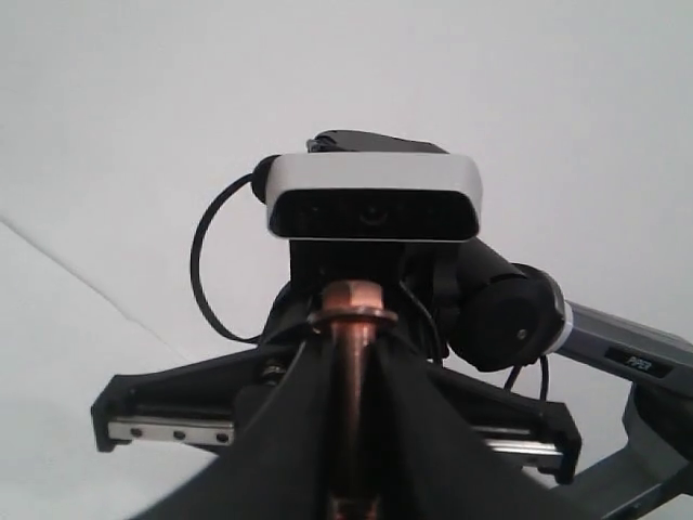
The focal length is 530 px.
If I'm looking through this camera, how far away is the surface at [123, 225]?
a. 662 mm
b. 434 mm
a

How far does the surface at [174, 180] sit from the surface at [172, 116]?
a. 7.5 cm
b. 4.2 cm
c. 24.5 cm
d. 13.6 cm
a

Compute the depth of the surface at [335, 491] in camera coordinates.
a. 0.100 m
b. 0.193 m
a

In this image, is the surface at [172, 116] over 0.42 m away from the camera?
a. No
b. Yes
b

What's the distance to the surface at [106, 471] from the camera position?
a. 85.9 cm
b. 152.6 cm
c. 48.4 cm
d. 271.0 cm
c

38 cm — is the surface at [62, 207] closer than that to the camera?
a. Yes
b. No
b

